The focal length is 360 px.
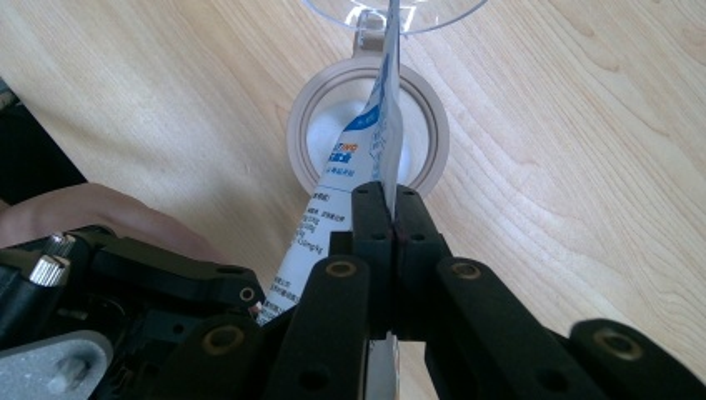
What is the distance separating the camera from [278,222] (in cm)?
26.4

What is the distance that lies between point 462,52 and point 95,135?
0.894ft

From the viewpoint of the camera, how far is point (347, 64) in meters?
0.171

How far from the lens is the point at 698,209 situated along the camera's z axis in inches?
11.05

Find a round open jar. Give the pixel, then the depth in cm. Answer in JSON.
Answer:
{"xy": [420, 130], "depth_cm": 17.9}

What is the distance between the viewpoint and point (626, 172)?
0.277 meters

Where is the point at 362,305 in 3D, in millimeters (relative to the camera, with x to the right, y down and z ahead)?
(2, 18, 63)

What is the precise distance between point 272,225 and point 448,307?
21.1 cm

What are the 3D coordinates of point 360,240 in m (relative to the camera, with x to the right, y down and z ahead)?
(0.002, 0.009, 0.081)

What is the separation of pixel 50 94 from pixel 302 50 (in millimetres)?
180

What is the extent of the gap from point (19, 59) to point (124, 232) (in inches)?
8.02

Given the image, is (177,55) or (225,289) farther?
(177,55)

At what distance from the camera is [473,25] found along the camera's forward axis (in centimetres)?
26.8

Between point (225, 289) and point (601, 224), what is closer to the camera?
point (225, 289)

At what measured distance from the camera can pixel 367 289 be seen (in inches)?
2.65

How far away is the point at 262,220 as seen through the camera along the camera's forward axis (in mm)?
263

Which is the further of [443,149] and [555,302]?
[555,302]

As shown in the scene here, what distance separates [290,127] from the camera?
0.171m
